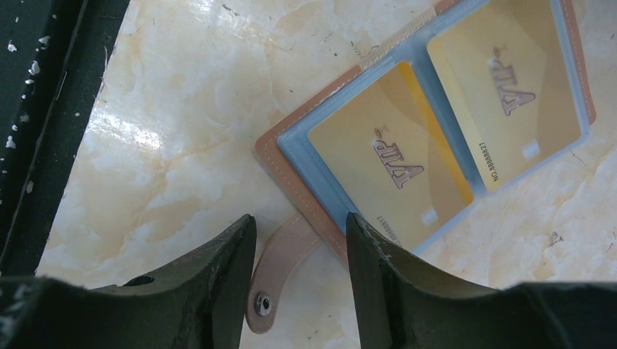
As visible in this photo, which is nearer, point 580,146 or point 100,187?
point 100,187

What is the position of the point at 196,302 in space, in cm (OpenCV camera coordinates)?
(-2.4, 2.7, 6.8)

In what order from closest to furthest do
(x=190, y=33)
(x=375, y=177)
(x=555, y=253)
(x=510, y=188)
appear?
(x=190, y=33) < (x=375, y=177) < (x=510, y=188) < (x=555, y=253)

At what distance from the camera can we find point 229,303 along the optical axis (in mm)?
97

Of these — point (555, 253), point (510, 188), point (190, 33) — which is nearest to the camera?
point (190, 33)

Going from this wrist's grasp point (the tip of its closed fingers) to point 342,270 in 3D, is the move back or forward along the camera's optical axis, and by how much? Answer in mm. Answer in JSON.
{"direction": "forward", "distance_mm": 24}

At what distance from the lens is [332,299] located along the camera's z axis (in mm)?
178

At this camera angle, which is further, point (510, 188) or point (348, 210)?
point (510, 188)

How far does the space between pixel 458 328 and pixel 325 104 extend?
0.338ft

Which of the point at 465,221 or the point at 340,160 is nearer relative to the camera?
the point at 340,160

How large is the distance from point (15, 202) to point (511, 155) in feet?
0.739

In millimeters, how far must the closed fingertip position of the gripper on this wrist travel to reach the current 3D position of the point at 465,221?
101

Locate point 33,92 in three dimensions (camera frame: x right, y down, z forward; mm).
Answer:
(-101, -31, 115)

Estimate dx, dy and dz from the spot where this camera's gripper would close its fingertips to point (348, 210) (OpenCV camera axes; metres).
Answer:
(0.023, -0.004, 0.000)

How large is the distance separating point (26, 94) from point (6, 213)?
5.2 cm

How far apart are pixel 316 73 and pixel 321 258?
94 mm

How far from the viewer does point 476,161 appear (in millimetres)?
155

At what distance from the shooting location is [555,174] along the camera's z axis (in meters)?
0.187

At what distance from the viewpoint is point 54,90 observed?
117 mm

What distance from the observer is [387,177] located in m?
0.147

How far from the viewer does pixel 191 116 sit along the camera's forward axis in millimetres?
131

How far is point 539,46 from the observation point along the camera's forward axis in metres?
0.137

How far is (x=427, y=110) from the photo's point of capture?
0.141 metres

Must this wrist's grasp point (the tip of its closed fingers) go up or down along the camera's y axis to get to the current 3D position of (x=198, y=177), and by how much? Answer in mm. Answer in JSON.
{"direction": "up", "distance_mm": 20}

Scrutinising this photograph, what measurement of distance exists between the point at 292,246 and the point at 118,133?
0.093 metres

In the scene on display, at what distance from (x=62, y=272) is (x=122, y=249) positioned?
2.7cm

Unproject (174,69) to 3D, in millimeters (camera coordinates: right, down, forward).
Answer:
(-53, -42, 124)
